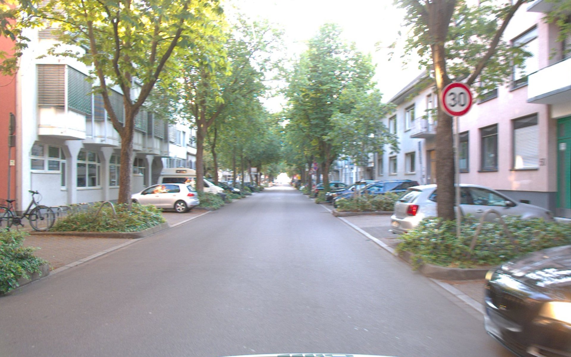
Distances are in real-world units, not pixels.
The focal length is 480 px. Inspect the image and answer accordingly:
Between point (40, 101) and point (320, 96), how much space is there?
18.9 m

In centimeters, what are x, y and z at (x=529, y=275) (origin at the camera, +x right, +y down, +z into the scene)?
(198, 79, 398)

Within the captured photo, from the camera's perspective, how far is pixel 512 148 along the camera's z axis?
757 inches

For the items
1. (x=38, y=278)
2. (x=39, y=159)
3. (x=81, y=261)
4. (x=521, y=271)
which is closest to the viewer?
(x=521, y=271)

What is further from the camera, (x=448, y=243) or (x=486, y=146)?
(x=486, y=146)

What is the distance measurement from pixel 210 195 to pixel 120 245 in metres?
18.2

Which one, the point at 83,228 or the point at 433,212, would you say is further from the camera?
the point at 83,228

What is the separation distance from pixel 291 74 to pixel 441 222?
20.8 metres

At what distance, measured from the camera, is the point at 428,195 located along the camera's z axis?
1132cm

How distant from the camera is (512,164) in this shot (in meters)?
19.2

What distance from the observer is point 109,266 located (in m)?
9.30

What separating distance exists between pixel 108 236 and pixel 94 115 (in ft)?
39.6

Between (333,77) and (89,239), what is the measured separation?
21541mm

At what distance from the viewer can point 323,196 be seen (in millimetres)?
34339

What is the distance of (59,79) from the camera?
20884 mm

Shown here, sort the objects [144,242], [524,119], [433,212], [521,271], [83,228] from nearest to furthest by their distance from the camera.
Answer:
1. [521,271]
2. [433,212]
3. [144,242]
4. [83,228]
5. [524,119]

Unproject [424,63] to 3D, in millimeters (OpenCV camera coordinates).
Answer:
(3244, -2580, 11598)

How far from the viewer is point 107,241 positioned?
42.7ft

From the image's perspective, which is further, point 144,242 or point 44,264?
point 144,242

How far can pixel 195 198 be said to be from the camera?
2562 cm

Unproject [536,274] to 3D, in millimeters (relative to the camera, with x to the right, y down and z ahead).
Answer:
(2052, 785, 4001)

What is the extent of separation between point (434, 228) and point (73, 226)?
10.3m

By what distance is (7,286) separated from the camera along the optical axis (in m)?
6.94
